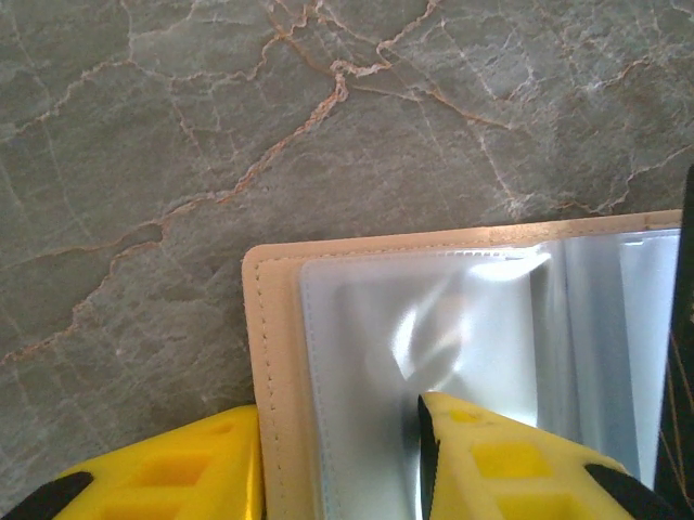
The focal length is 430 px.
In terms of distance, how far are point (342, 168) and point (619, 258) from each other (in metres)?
0.070

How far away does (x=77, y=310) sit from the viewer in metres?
0.088

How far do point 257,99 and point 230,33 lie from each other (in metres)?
0.016

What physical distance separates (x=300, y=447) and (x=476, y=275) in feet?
0.174

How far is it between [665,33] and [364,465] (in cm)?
13.7

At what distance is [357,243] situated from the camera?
9.8cm

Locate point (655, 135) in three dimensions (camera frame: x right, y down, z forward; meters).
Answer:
(0.085, -0.034, 0.114)

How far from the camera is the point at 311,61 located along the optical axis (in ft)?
0.324

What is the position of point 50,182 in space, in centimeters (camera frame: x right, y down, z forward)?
(-6.1, -1.6, 8.8)

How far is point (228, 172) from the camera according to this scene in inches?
3.73

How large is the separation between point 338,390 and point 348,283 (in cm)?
2.2

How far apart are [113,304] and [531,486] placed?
0.274ft

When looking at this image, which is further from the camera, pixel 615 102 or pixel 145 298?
pixel 615 102

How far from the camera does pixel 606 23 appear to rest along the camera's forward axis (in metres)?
0.113

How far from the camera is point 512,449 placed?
6.9 centimetres

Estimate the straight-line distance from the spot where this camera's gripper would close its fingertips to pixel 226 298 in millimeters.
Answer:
38

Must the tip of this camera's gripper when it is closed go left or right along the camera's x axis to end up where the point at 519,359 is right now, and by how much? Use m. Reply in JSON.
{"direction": "right", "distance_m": 0.040}

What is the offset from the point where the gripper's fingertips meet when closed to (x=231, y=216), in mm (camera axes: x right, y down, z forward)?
(-26, -45, 1)

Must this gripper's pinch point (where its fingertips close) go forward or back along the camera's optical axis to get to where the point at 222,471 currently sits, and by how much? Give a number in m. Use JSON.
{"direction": "back", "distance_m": 0.031}

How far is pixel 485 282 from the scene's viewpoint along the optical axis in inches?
3.80

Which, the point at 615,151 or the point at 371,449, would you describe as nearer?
the point at 371,449

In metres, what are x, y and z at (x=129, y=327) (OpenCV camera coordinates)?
(-0.045, 0.014, 0.090)

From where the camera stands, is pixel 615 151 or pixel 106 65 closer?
pixel 106 65

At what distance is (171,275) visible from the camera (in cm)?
9.2

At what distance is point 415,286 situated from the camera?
9.3 centimetres
